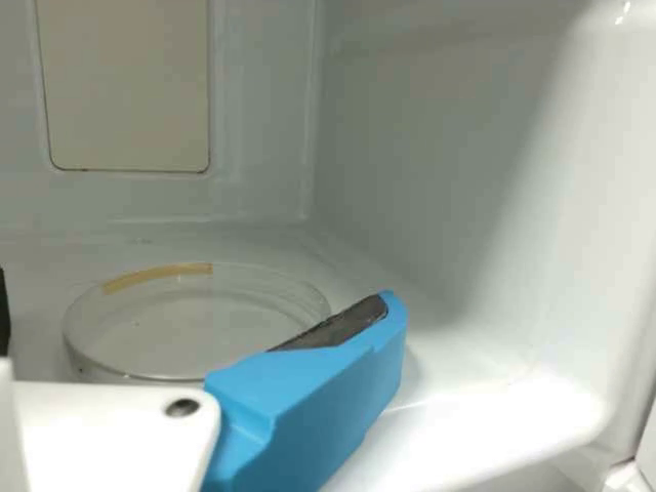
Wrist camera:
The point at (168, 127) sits 11.7 in from the camera.
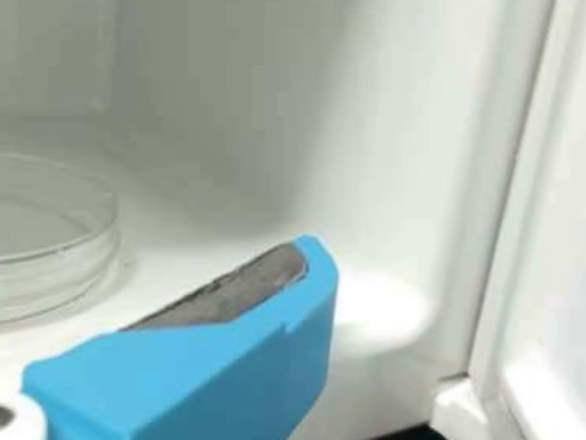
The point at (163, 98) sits 13.9 in from the camera.
